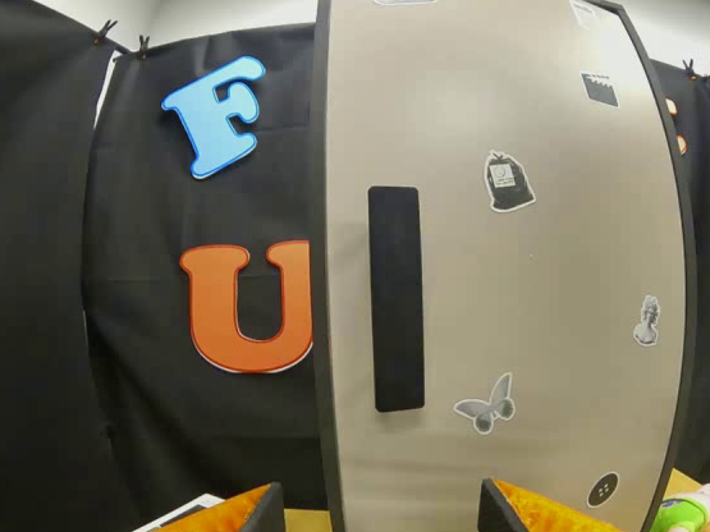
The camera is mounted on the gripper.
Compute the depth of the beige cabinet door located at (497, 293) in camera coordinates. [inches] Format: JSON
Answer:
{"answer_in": 12}
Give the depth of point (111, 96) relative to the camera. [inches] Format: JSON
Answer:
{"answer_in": 33}
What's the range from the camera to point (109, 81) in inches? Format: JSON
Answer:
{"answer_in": 33}
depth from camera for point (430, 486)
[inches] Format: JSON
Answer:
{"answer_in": 12}
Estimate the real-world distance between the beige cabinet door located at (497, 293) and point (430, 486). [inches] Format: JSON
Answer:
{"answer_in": 8}
